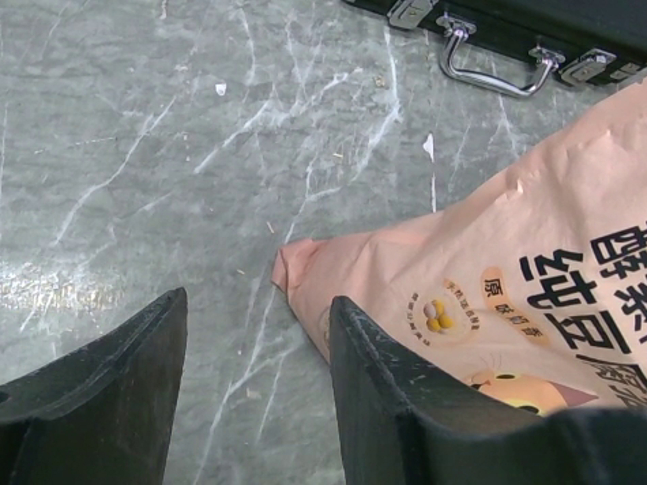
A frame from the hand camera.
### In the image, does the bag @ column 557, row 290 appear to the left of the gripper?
no

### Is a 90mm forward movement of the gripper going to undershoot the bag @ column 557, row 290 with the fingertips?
no

